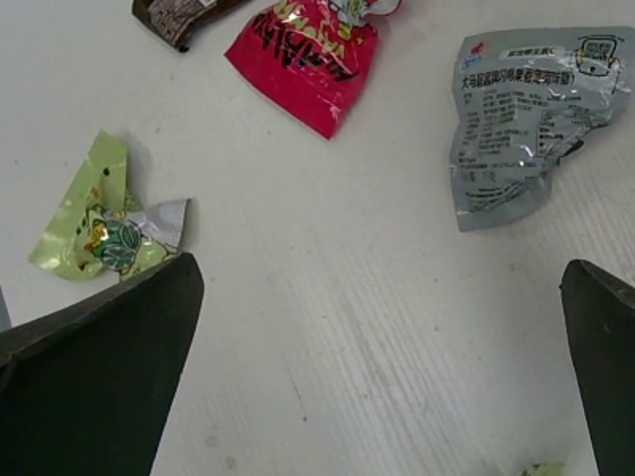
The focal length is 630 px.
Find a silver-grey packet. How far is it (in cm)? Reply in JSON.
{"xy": [535, 88], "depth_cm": 28.7}
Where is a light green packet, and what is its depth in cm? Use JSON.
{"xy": [99, 231], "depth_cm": 32.8}
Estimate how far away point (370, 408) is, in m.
0.31
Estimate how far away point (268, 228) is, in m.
0.34
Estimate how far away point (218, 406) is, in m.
0.33
